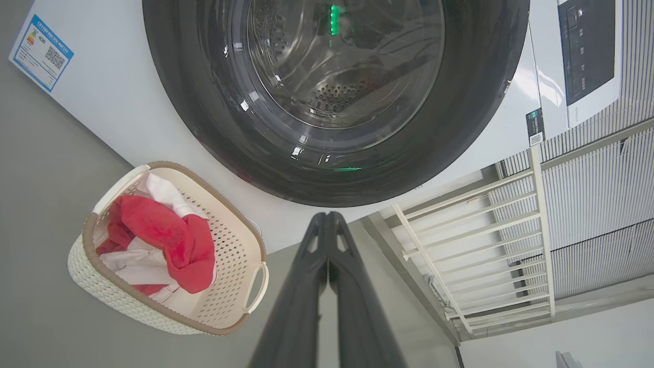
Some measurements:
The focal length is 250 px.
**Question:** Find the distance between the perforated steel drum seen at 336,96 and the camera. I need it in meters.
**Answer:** 0.427 meters

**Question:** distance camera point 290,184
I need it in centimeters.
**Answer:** 45.1 centimeters

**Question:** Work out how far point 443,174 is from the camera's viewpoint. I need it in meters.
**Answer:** 0.462 meters

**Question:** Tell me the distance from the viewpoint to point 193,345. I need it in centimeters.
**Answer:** 46.1 centimeters

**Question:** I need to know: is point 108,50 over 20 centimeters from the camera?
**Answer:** yes

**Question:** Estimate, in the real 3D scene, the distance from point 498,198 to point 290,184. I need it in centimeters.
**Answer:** 163.8 centimeters

